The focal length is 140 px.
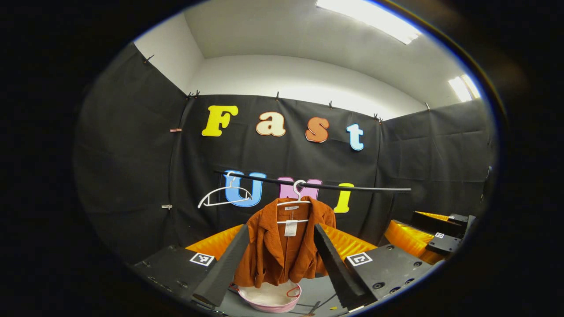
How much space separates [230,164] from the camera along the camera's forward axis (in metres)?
1.041

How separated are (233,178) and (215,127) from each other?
0.504 metres

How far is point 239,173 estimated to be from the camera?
103.8cm

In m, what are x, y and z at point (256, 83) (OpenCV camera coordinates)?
(-0.295, -1.030, 1.410)

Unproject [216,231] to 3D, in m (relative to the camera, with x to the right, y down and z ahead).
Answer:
(-0.559, 0.685, 0.966)

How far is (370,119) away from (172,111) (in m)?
1.857

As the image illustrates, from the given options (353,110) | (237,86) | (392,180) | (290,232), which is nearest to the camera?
(290,232)

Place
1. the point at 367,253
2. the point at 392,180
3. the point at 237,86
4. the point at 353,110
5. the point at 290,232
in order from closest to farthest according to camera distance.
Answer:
the point at 367,253
the point at 290,232
the point at 392,180
the point at 353,110
the point at 237,86

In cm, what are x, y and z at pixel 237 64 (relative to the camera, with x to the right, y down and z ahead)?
(-61.1, -149.8, 143.6)

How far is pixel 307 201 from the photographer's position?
0.536m

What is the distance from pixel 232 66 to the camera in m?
1.430

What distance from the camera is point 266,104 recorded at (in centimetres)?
112.9

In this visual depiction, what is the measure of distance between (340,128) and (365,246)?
1193mm

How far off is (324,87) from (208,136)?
1438mm

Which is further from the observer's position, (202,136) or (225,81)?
(225,81)

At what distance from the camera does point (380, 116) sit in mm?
1233

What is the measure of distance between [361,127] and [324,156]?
19.78 inches

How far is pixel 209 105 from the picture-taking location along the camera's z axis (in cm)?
108.1

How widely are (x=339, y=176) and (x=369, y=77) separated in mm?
1899

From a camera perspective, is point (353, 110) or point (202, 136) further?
point (353, 110)

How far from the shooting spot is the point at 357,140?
1.097 meters

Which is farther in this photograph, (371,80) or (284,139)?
(371,80)

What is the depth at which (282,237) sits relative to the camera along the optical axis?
0.524m
